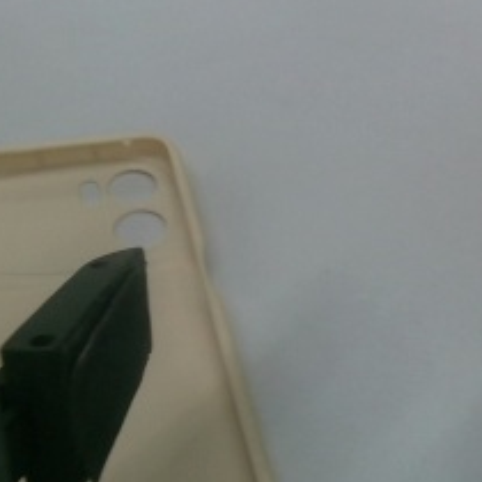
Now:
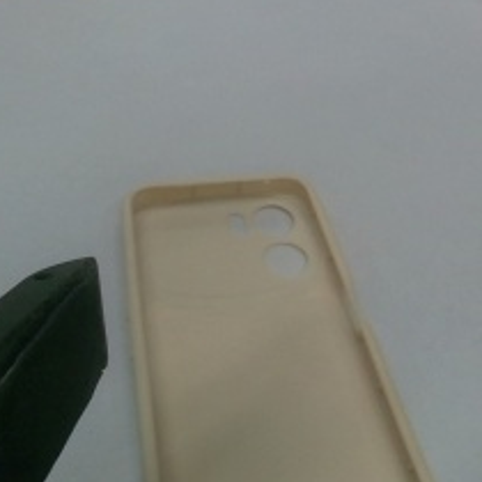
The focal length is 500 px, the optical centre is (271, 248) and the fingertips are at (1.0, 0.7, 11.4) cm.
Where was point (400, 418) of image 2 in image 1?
[245, 401]
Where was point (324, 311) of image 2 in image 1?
[177, 283]
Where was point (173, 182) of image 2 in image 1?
[9, 148]
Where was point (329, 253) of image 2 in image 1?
[185, 217]
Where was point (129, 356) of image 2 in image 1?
out of view
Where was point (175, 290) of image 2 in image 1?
out of view
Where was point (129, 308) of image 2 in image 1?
out of view
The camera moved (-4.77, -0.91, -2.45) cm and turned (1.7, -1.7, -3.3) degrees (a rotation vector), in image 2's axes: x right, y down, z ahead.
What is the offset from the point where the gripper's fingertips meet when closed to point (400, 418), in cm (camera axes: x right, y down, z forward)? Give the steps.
Match in image 1: (245, 401)
Lens distortion: small
With the camera's turn undone = (245, 401) rotated by (-1.7, 1.7, 3.3) degrees = (250, 416)
Parallax in x = 250 − 400 = -150 px
Pixels from centre = 250 − 271 = -21 px
Depth = (focal length × move right − pixels from centre × move ahead) / parallax = (500 × (-4.77) − (-21) × (-2.45)) / (-150) = (-2385 − 51.45) / (-150) = -2436.45 / (-150) = 16.2 cm
Right of the camera = (x − centre x) × depth / focal length = (400 − 271) × 16.2 / 500 = 4.2 cm
Down from the camera = (y − centre y) × depth / focal length = (418 − 248) × 16.2 / 500 = 5.5 cm
From the fingertips = (right, down, depth) − fingertips = (4.2, 5.5, 16.2) − (1.0, 0.7, 11.4) = (3.2, 4.8, 4.8) cm
Between the fingers? no
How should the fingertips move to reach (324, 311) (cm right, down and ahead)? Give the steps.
Match in image 1: (177, 283)
Lens distortion: small
With the camera's turn undone = (177, 283) rotated by (-1.7, 1.7, 3.3) degrees = (190, 293)
Parallax in x = 190 − 324 = -134 px
Pixels from centre = 190 − 271 = -81 px
Depth = (focal length × move right − pixels from centre × move ahead) / parallax = (500 × (-4.77) − (-81) × (-2.45)) / (-134) = (-2385 − 198.45) / (-134) = -2583.45 / (-134) = 19.3 cm
Right of the camera = (x − centre x) × depth / focal length = (324 − 271) × 19.3 / 500 = 2.0 cm
Down from the camera = (y − centre y) × depth / focal length = (311 − 248) × 19.3 / 500 = 2.4 cm
From the fingertips = (right, down, depth) − fingertips = (2.0, 2.4, 19.3) − (1.0, 0.7, 11.4) = (1.0, 1.7, 7.9) cm
Between the fingers? no
